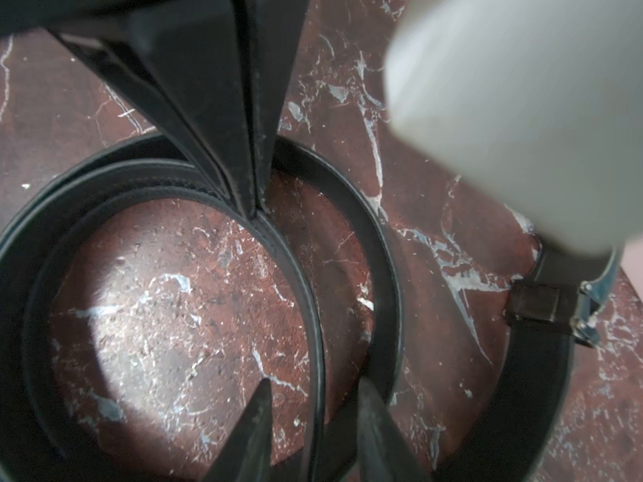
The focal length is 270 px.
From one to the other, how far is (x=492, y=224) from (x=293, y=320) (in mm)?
142

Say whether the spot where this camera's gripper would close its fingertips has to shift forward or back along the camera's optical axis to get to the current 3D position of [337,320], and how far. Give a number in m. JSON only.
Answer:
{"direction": "forward", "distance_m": 0.059}

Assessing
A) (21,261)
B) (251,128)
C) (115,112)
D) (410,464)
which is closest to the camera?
(410,464)

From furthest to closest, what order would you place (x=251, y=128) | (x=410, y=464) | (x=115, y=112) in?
(x=115, y=112)
(x=251, y=128)
(x=410, y=464)

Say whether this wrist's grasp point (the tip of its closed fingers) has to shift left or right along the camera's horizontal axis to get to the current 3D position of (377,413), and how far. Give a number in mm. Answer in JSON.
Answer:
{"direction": "right", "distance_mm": 18}

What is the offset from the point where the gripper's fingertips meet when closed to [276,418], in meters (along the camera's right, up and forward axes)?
(-0.021, -0.037, 0.047)

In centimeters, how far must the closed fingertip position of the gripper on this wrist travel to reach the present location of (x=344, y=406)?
6.6

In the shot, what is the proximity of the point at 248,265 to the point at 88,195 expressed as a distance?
8.3 centimetres

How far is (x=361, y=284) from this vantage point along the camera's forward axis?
0.161 meters

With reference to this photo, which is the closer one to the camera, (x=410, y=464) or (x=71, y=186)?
(x=410, y=464)

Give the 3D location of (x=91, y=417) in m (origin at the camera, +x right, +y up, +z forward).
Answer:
(-0.111, -0.079, 0.128)

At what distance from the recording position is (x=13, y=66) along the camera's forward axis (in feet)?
0.466

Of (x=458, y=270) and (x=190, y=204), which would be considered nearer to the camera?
(x=190, y=204)

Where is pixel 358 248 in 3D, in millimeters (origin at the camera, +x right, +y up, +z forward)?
(22, -4, 164)

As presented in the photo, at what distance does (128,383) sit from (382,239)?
0.146 metres

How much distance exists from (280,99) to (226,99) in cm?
2.1

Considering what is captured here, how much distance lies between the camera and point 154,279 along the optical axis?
14.1 centimetres

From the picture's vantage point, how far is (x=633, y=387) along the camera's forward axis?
0.184m

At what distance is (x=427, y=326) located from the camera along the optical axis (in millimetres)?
165

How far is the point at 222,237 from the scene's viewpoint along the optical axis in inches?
5.91

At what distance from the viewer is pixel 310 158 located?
0.490 ft

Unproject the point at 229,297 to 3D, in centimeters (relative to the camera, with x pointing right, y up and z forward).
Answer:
(-5.0, -2.8, 14.7)

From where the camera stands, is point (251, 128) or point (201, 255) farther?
point (201, 255)

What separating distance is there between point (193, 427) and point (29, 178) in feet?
0.484

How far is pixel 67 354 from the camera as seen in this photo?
129 mm

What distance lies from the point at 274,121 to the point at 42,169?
0.468 feet

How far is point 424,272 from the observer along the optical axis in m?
0.169
